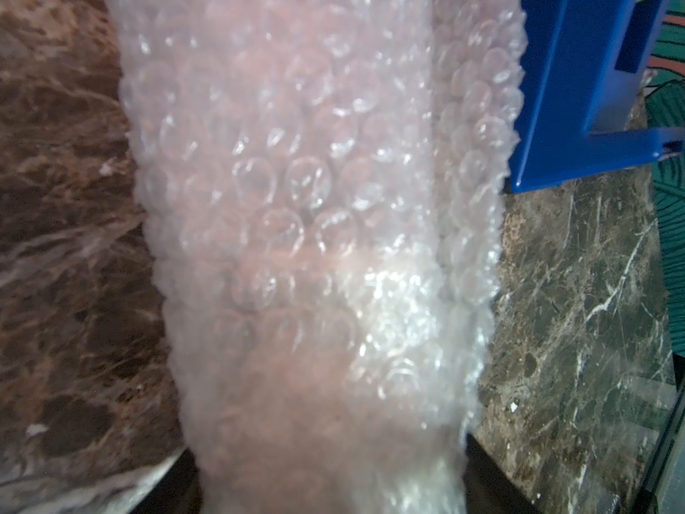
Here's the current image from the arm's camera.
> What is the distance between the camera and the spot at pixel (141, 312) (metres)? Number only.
0.089
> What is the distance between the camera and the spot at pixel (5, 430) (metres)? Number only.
0.074
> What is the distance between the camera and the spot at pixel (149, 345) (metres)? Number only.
0.090
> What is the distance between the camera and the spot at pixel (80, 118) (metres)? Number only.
0.079
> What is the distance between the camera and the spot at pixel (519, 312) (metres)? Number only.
0.200
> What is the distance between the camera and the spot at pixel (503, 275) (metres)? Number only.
0.189
